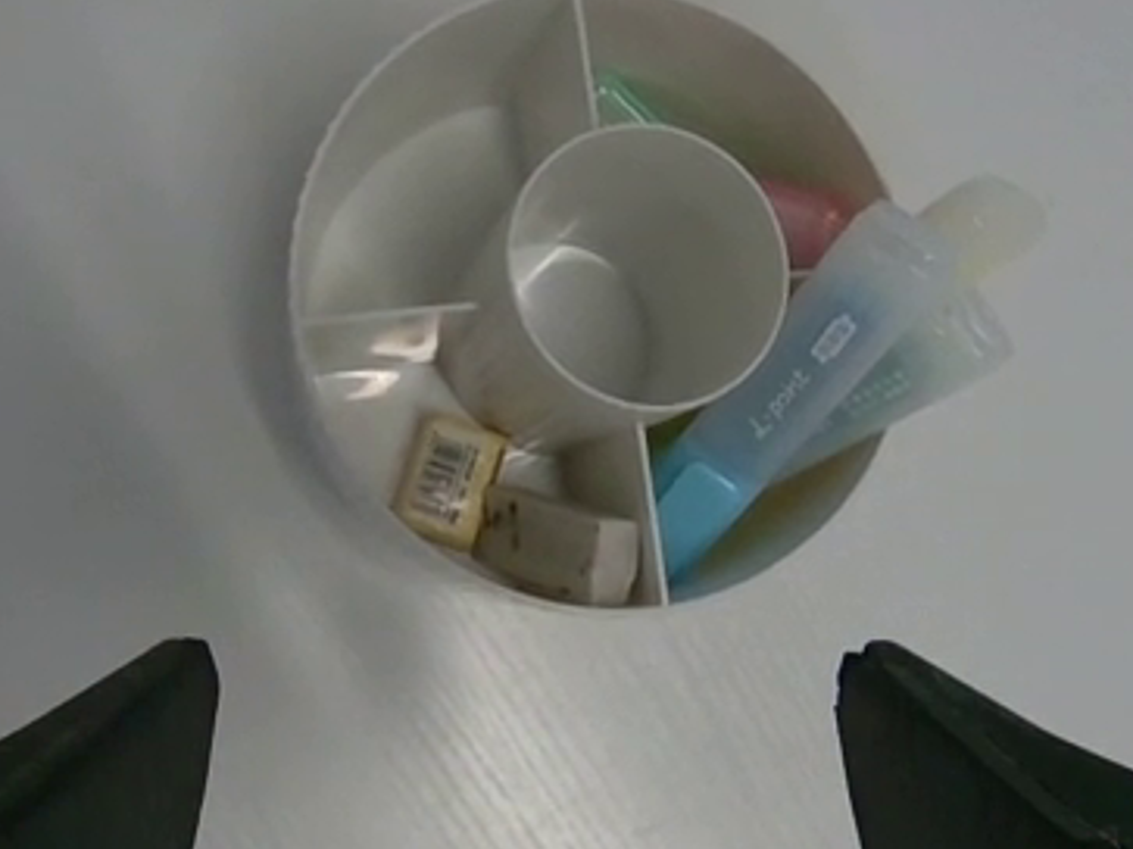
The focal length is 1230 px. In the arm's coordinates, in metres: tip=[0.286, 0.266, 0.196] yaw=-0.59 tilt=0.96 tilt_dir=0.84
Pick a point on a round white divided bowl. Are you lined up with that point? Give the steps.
Round white divided bowl: pixel (485, 113)
Where the gripper would land if it went straight down: (383, 638)
Error right in the picture ≈ 0.024 m
Error up in the picture ≈ 0.145 m
Picture right, in the arm's axes = (cos(yaw), sin(yaw)) = (cos(-0.59), sin(-0.59)) = (0.831, -0.556)
Picture up, in the arm's axes = (-sin(yaw), cos(yaw)) = (0.556, 0.831)
Move = error right * picture right + error up * picture up = 0.024 * (0.831, -0.556) + 0.145 * (0.556, 0.831) = (0.101, 0.107) m
Goal = tip + move = (0.286, 0.266) + (0.101, 0.107) = (0.387, 0.373) m
Length of the move = sqrt(0.101^2 + 0.107^2) = 0.147 m
Lined up (within 0.02 m)? 0.147 >= 0.02, so no
